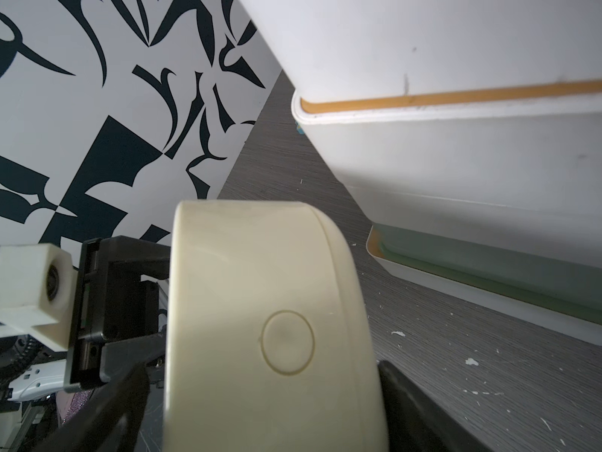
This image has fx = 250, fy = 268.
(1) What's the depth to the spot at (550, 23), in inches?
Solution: Approximately 2.3 inches.
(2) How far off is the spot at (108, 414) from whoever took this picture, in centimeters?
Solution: I'd say 6.3 centimeters.
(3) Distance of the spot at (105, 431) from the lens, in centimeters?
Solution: That's 6.2 centimeters.
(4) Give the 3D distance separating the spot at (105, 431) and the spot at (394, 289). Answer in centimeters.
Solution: I get 37.3 centimeters.
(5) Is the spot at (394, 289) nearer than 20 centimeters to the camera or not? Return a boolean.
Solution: false
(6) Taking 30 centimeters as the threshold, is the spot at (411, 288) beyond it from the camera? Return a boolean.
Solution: true
